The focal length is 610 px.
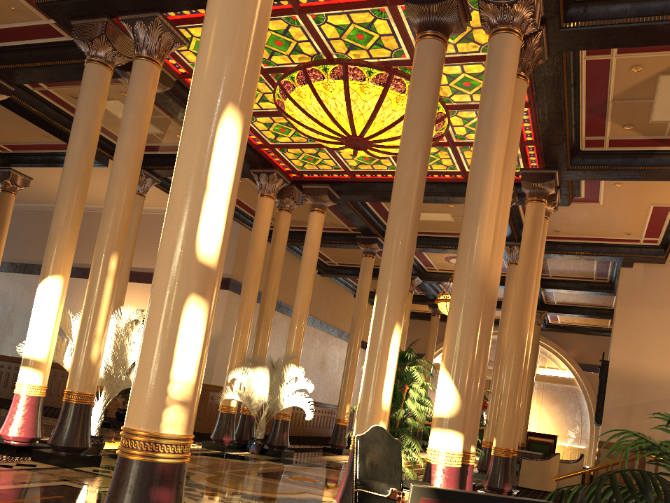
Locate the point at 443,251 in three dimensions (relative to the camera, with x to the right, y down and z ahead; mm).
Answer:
(3018, -5, 16968)

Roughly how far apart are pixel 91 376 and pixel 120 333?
0.78m

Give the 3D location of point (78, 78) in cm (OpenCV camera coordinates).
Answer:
(-420, -276, 1093)

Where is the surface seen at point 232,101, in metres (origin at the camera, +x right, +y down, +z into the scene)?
(-0.56, -0.78, 3.50)

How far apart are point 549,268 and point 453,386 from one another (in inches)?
516

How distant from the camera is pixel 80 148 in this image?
881 cm

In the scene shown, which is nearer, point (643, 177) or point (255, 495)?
point (255, 495)

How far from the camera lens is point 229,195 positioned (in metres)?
3.45

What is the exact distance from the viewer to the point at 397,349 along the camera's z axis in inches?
250

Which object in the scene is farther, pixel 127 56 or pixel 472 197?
pixel 127 56

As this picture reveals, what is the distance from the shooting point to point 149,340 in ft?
10.4

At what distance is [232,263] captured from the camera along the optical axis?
17533 millimetres

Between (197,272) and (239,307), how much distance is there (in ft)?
31.7

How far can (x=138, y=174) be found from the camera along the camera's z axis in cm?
854

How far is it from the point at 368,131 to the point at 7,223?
10.7 metres

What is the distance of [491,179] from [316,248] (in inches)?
293

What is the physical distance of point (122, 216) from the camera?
8.28m

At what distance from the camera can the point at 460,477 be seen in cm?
633

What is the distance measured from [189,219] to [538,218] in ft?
28.9

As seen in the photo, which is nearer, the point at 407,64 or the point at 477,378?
the point at 477,378

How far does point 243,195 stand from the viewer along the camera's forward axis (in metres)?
16.2

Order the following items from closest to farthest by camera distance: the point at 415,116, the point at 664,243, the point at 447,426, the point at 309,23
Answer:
the point at 447,426, the point at 415,116, the point at 309,23, the point at 664,243

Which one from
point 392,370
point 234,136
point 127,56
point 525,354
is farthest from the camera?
point 525,354
